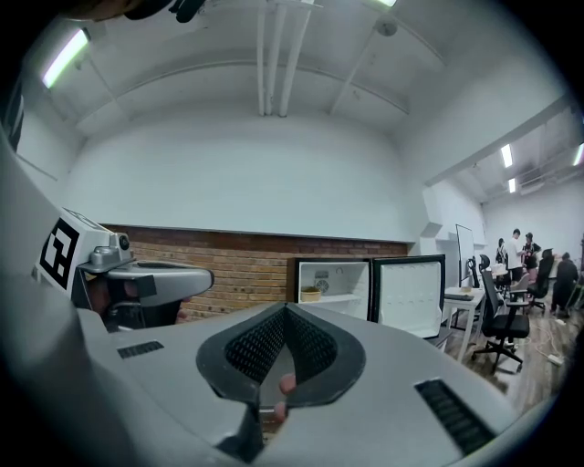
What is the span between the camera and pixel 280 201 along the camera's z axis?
3.606 feet

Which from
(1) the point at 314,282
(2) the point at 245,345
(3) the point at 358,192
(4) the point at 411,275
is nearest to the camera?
(2) the point at 245,345

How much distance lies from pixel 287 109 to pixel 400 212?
1799 mm

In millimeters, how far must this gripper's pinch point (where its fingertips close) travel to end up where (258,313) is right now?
23

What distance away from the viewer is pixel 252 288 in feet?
3.467

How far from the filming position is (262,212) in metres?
1.056

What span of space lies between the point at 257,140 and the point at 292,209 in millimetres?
794

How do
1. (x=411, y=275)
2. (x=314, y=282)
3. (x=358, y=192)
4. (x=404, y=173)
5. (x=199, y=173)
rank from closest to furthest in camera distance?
(x=411, y=275) → (x=314, y=282) → (x=199, y=173) → (x=358, y=192) → (x=404, y=173)

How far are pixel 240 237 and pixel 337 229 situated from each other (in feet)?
2.695

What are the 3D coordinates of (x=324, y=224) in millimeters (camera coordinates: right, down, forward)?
(278, -85, 1135)

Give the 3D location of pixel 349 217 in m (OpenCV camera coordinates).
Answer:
(0.537, -0.159, 1.199)

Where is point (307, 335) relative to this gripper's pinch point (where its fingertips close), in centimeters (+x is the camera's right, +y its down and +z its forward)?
(1.8, 1.1, -3.0)

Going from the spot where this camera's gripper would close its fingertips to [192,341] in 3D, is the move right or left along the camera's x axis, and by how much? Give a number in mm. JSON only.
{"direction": "left", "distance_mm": 37}

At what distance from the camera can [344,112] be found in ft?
4.730

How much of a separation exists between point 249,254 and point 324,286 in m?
0.636

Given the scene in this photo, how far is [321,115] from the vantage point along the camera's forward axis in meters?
1.401

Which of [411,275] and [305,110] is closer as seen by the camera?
[411,275]

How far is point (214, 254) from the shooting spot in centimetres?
104.5

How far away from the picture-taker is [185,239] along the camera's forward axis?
1014 millimetres

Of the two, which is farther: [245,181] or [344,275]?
[245,181]

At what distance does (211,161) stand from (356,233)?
1.461m

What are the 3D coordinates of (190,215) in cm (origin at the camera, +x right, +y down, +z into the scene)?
(-80.0, -15.3, 94.7)

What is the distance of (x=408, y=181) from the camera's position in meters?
1.416

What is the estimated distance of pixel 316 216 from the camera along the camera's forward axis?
3.720 ft

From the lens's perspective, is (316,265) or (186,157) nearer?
(316,265)

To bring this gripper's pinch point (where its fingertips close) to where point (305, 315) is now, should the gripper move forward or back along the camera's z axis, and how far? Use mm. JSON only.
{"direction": "back", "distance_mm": 19}

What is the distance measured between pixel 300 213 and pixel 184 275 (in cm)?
103.9
